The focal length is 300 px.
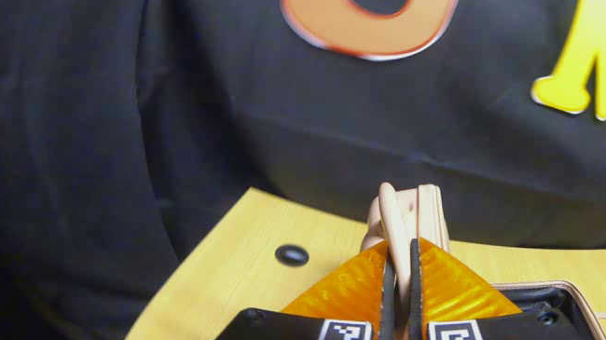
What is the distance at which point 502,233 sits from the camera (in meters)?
0.47

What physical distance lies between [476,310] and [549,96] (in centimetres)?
42.2

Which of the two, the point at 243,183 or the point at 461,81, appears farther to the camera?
the point at 243,183

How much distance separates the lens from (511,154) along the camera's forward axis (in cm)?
37.9

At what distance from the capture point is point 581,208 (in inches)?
15.05

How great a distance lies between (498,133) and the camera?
370 millimetres

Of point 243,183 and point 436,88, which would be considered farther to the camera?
point 243,183

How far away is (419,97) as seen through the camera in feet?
1.26

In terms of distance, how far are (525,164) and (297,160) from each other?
390mm

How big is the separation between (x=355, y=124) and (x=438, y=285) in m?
0.38

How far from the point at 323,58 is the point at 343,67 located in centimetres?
3.5

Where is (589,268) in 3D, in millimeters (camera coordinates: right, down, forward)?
(549, 293, 374)

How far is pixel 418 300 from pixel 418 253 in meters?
0.04

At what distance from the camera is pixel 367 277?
105 millimetres

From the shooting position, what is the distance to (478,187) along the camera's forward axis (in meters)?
0.43

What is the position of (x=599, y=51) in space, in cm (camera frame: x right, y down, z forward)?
(42.5, -18.6, 23.4)

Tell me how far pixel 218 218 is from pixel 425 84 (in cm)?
53.1

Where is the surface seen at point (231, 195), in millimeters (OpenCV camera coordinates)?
(-155, 64, 620)

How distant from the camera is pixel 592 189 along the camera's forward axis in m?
0.35

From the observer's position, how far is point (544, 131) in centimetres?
33.9
